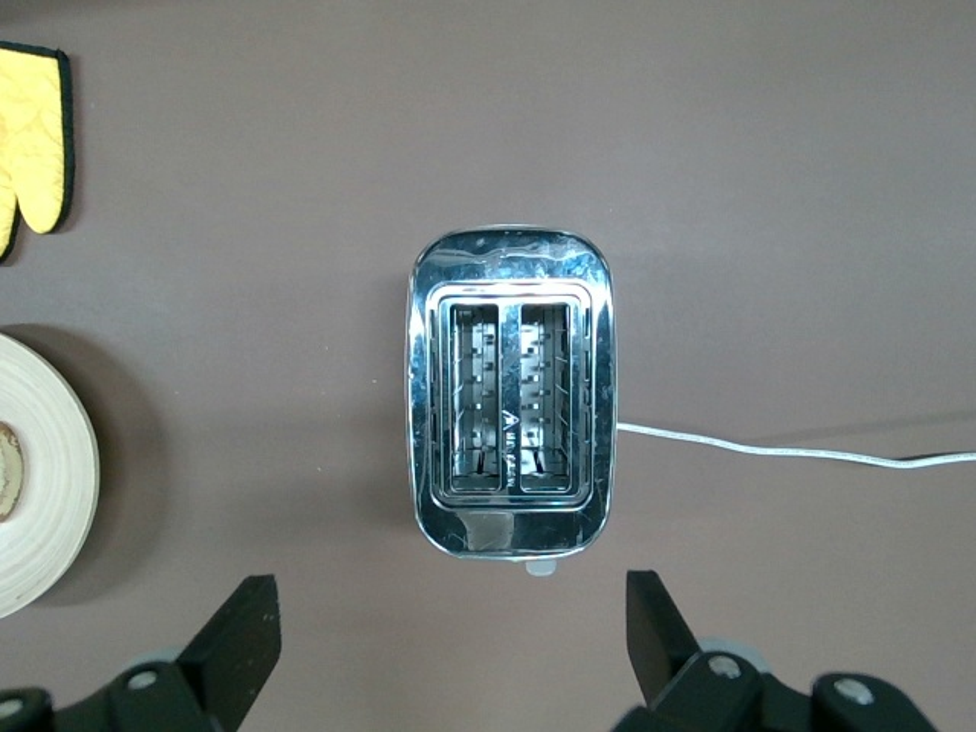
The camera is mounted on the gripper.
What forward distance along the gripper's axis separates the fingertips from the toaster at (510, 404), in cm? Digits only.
27.6

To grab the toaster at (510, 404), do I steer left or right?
right

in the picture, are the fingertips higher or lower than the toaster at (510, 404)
lower

